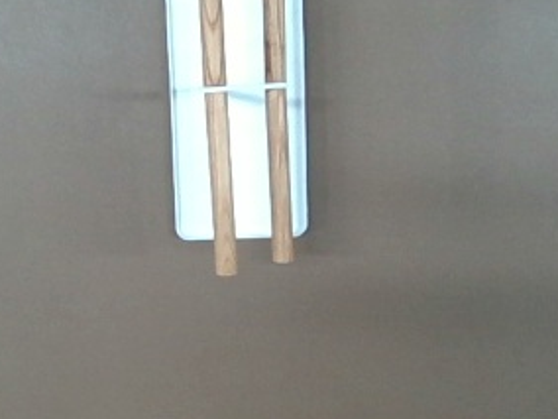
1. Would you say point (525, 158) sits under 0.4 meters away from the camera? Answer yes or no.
No
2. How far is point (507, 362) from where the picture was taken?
Around 65.2 centimeters
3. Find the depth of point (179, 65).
Around 58.9 centimeters
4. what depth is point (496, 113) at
Around 62.0 centimeters
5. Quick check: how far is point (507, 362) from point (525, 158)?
Around 17.1 centimeters
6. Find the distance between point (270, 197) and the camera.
Around 55.1 centimeters
